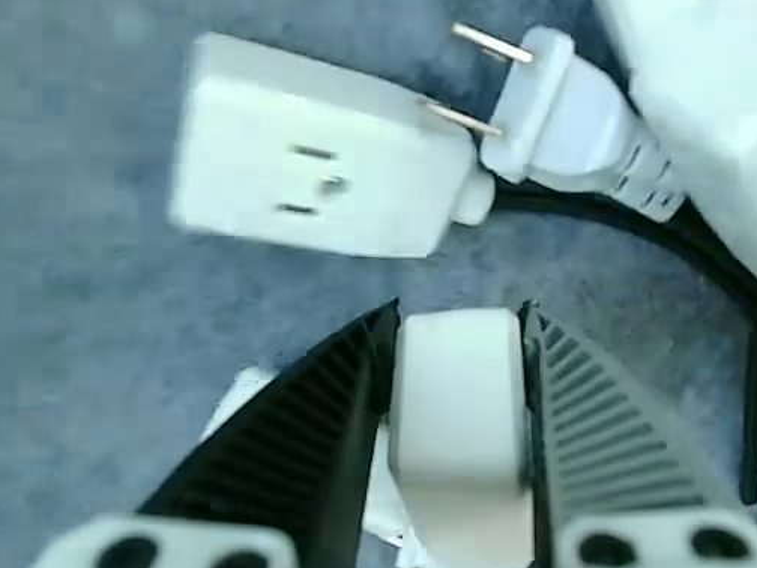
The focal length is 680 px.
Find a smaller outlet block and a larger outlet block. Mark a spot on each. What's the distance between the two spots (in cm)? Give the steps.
Smaller outlet block: at (310, 161), depth ≈ 11.0 cm
Larger outlet block: at (751, 86), depth ≈ 8.7 cm
Difference across the image ≈ 6.2 cm
Depth difference = 11.0 − 8.7 = 2.3 cm
Total distance = √(difference across the image² + depth difference²) = √(6.2² + 2.3²) = 6.6 cm
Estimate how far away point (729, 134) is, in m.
0.086
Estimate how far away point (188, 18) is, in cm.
11.8
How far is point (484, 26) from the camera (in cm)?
12.1
